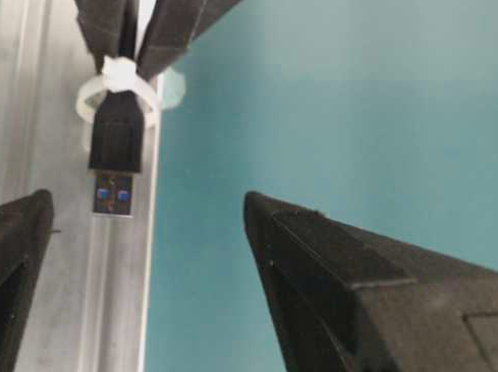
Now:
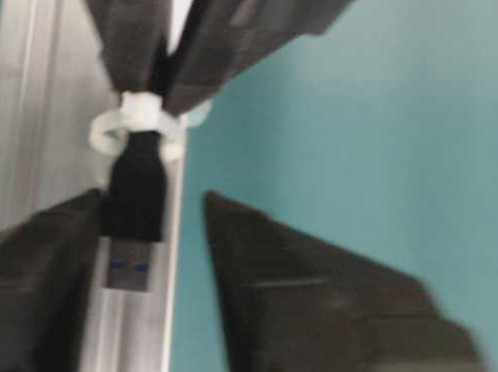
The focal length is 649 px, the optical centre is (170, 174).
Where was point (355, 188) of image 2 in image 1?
[314, 164]
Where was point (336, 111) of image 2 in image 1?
[297, 96]
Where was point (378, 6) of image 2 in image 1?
[334, 6]
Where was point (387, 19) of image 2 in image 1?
[342, 17]
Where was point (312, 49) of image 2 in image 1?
[275, 42]
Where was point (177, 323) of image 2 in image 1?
[155, 281]
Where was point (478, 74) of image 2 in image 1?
[423, 65]
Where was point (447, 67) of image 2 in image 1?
[395, 59]
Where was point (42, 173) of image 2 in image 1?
[34, 143]
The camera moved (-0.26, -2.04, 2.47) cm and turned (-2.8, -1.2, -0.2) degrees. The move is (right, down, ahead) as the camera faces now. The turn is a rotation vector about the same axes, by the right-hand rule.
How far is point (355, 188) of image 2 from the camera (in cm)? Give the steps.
Same point in image 1: (314, 164)
Lens distortion: small
Corrected for the turn = (314, 164) rotated by (2.8, 1.2, 0.2) degrees = (329, 133)
Shift in y = 133 - 188 = -55 px
Pixels from centre = 133 - 174 = -41 px
Depth = (focal length * move down - pixels from centre * move ahead) / shift = (649 * (-2.04) - (-41) * 2.47) / (-55) = (-1323.96 - (-101.27)) / (-55) = -1222.69 / (-55) = 22.2 cm
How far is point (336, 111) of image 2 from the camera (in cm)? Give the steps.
Same point in image 1: (297, 96)
Lens distortion: small
Corrected for the turn = (297, 96) rotated by (2.8, 1.2, 0.2) degrees = (312, 64)
Shift in y = 64 - 111 = -47 px
Pixels from centre = 64 - 174 = -110 px
Depth = (focal length * move down - pixels from centre * move ahead) / shift = (649 * (-2.04) - (-110) * 2.47) / (-47) = (-1323.96 - (-271.7)) / (-47) = -1052.26 / (-47) = 22.4 cm
